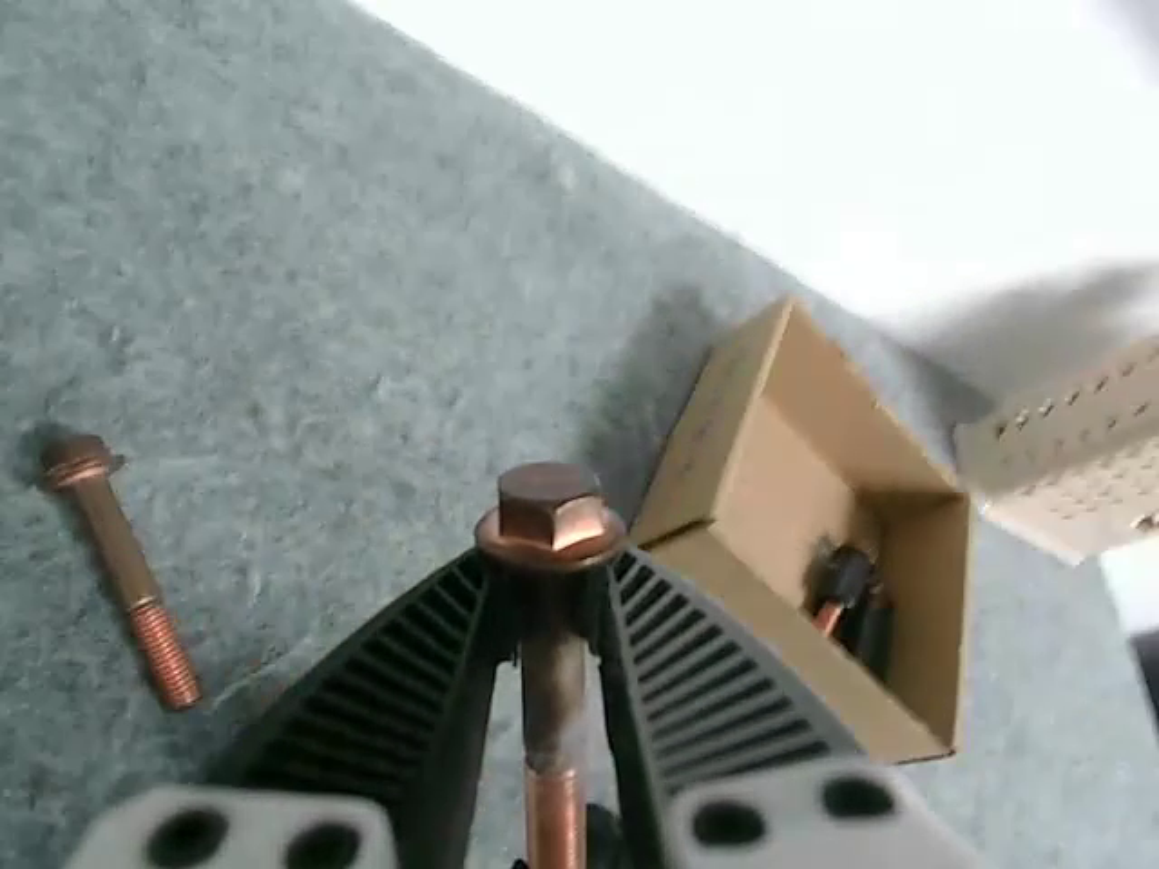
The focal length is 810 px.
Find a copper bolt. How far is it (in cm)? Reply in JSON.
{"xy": [78, 462], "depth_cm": 20.8}
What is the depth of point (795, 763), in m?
0.080
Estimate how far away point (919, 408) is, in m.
0.550
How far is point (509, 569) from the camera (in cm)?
11.5
